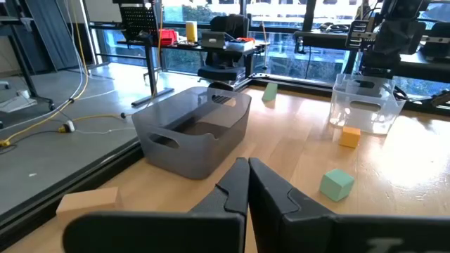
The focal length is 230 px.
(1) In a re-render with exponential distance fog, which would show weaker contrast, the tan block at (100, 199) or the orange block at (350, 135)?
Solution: The orange block
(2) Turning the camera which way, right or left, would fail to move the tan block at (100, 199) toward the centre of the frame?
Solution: Right
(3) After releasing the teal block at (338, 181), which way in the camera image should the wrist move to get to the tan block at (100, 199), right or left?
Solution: Left
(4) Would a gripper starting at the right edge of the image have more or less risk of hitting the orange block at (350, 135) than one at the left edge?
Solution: More
